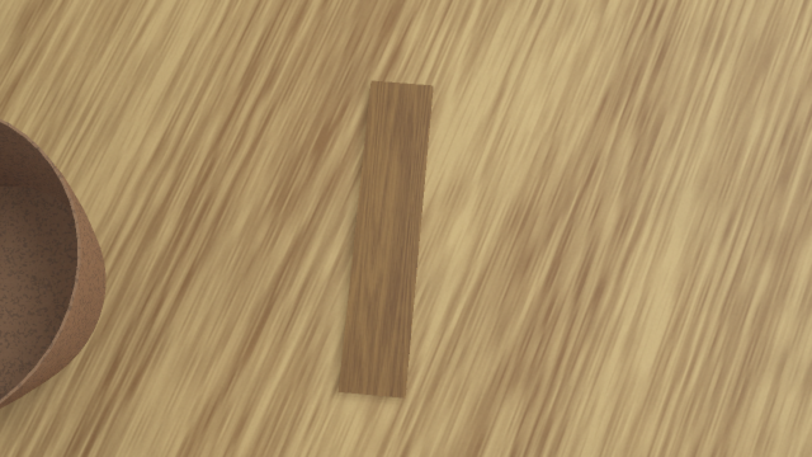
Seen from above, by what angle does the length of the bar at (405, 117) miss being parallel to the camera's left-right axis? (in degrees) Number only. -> 85
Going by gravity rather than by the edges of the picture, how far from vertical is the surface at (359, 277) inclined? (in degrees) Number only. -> 90
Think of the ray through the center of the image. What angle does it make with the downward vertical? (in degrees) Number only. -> 11
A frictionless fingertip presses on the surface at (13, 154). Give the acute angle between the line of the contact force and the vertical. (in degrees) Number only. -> 77
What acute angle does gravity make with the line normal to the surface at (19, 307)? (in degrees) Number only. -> 0
